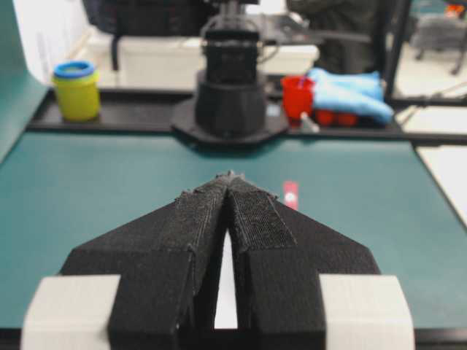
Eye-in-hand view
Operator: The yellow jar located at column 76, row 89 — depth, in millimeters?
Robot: 817
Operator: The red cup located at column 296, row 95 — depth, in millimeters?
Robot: 845
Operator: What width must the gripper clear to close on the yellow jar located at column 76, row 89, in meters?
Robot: 0.075
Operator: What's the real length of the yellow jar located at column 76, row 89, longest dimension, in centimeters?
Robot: 11.4
